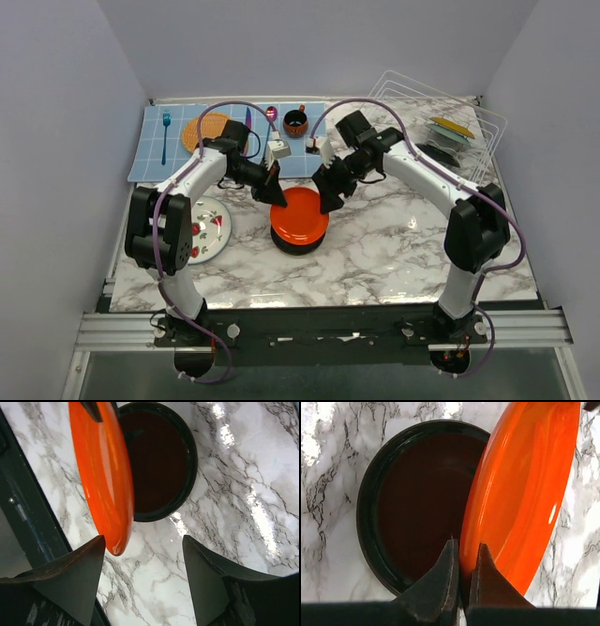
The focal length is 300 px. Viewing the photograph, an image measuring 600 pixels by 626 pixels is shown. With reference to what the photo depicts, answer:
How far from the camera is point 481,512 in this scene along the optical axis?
0.348ft

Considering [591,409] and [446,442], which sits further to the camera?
[446,442]

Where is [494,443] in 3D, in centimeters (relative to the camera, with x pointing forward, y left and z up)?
(10.4, -1.6, 2.5)

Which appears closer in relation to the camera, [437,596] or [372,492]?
[437,596]

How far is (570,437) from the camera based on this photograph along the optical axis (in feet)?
0.624

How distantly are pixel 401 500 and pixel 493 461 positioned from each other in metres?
0.142

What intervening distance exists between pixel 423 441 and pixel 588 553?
0.745 ft

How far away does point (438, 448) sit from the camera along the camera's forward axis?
24.3 cm

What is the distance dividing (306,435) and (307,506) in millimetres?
51

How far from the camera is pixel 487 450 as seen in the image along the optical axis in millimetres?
105

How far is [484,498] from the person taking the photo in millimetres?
104

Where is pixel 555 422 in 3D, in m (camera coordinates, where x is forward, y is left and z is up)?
(0.178, -0.064, 0.056)

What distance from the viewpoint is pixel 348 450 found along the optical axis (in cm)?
23.6

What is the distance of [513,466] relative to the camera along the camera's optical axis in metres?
0.169

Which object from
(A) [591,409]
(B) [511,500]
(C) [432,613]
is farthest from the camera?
(B) [511,500]

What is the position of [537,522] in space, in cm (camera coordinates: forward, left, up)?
(20.2, -5.9, -0.6)

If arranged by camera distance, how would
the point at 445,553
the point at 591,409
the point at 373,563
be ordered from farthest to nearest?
the point at 373,563
the point at 591,409
the point at 445,553

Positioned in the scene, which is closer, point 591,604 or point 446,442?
point 446,442

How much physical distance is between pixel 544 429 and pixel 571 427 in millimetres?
22

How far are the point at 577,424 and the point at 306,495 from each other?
7.56 inches

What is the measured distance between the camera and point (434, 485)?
0.247 metres

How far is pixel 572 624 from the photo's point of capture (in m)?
0.031

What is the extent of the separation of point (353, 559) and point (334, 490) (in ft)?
0.173
